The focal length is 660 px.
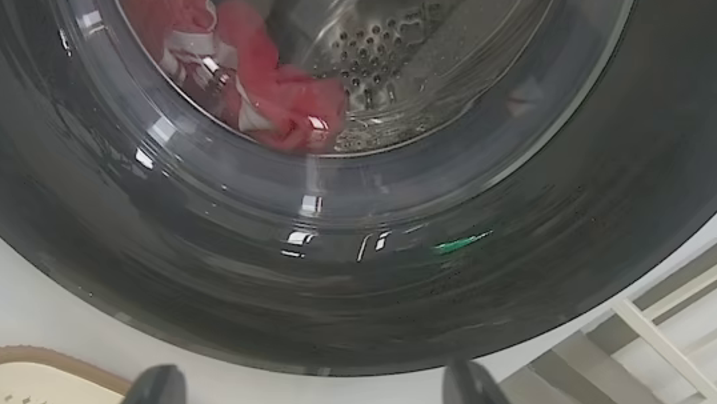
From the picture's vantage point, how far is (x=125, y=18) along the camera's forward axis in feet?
1.456

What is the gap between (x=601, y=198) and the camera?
379 millimetres

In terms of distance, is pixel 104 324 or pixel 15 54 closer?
pixel 15 54

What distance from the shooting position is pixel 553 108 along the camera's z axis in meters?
0.385

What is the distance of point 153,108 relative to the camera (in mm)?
404

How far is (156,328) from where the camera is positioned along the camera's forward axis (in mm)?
416

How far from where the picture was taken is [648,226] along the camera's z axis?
37.9 cm

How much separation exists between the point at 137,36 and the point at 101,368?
9.86 inches

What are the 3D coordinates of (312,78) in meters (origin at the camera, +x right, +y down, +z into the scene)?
(-0.033, -0.087, 0.475)

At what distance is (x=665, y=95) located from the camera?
1.165ft

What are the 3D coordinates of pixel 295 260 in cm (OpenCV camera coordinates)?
(-4.0, 3.8, 40.9)

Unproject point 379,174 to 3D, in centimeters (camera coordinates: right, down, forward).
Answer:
(1.3, -1.7, 43.7)

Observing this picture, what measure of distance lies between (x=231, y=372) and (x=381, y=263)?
0.563ft

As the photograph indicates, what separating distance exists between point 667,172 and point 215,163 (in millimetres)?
263

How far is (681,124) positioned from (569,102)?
5.8 centimetres

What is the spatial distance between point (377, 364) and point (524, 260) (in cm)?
11.7

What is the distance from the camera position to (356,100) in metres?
0.472

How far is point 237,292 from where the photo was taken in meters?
0.406

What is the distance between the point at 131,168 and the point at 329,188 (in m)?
0.128
